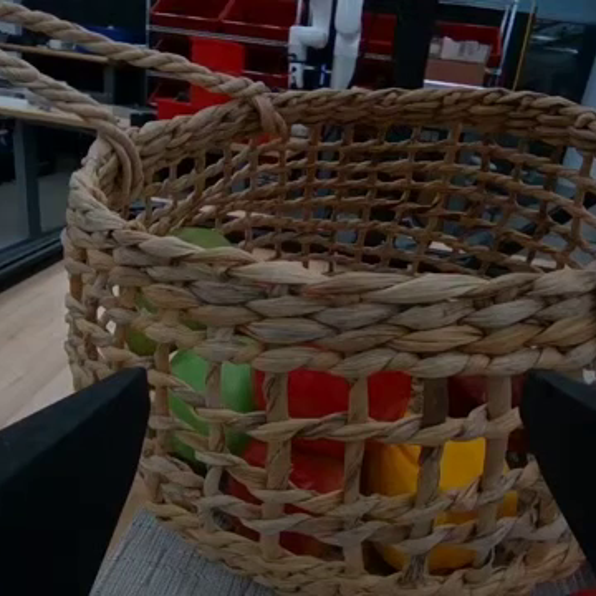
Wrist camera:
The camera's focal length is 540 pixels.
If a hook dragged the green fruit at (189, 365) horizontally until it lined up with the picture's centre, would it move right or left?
Right.

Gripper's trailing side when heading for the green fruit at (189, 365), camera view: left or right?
Right.

